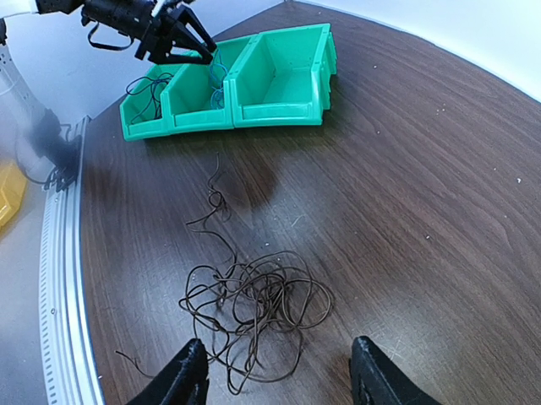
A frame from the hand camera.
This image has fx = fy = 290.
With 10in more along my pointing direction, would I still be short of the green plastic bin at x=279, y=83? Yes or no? yes
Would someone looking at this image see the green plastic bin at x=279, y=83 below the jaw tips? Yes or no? no
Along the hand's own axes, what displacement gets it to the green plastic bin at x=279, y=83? right: 0.2in / up: 3.3in / forward: 16.7in
